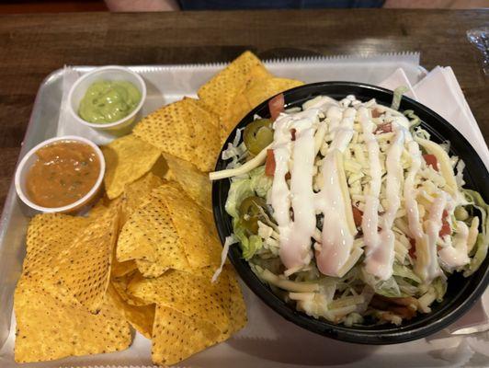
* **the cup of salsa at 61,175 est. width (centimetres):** 6.9
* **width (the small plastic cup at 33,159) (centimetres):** 6.6
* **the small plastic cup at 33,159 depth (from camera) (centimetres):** 46.1
